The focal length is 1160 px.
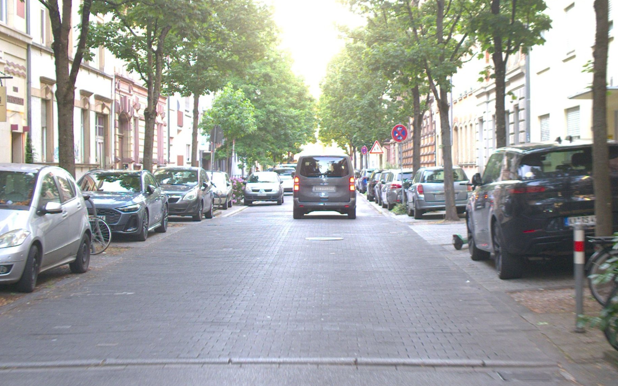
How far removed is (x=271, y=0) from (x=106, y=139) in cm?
798

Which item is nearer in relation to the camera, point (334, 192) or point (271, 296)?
point (271, 296)

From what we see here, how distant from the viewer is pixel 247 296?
1404 centimetres

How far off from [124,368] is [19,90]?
22.4m

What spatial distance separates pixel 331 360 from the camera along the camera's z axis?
968 centimetres

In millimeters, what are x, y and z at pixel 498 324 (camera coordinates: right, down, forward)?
(1933, 1330, 11840)

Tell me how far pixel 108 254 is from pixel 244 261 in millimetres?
2823

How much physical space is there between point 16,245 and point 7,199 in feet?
4.30

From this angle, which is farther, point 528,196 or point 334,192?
point 334,192

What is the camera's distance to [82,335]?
1129 cm

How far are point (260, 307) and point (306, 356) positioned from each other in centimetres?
332

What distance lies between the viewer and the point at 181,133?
60898 mm

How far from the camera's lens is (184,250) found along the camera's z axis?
72.1 feet

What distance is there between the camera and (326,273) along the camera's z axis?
56.0 feet

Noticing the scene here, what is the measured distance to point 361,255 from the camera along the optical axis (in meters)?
20.1

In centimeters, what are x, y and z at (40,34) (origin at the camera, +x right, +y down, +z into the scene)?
(-751, -440, 3253)

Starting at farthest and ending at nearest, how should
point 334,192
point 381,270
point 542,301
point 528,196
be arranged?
point 334,192, point 381,270, point 528,196, point 542,301

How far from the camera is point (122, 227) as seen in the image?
76.5ft

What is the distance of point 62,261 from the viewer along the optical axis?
51.2ft

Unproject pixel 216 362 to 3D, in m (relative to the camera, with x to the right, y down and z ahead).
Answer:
(-0.76, 1.39, 9.61)

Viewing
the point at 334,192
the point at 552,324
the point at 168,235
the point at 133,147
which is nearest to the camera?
the point at 552,324

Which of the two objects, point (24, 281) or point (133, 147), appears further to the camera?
point (133, 147)

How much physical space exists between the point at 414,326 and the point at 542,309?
6.25 ft
